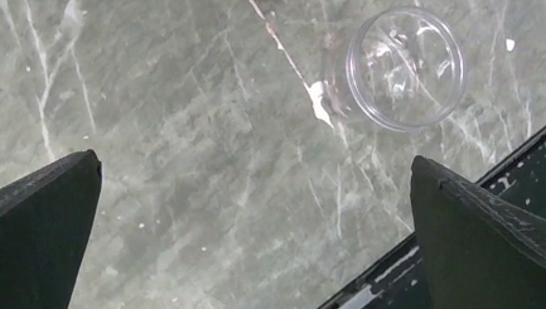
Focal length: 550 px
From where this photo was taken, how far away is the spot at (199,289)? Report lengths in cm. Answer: 37.4 cm
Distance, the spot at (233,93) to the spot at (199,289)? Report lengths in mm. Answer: 135 mm
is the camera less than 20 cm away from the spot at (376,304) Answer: No
